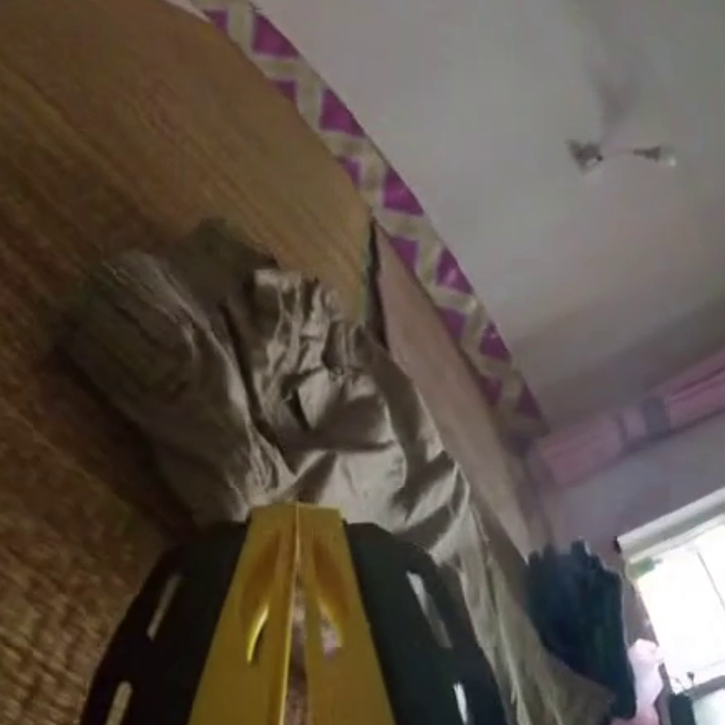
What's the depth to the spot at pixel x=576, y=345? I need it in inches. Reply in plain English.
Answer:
In this image, the depth of the spot at pixel x=576, y=345 is roughly 84 inches.
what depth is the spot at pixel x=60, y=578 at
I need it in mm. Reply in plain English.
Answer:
The spot at pixel x=60, y=578 appears at a camera distance of 154 millimetres.
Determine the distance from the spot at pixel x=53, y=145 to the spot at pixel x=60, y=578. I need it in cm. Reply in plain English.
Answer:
In the real scene, the spot at pixel x=53, y=145 and the spot at pixel x=60, y=578 are separated by 31 centimetres, point to point.
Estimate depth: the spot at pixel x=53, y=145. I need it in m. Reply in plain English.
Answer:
The spot at pixel x=53, y=145 lies at roughly 0.29 metres from the camera.
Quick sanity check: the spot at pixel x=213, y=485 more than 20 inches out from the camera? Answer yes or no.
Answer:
no
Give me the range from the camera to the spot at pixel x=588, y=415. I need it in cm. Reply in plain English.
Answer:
The range from the camera to the spot at pixel x=588, y=415 is 228 centimetres.
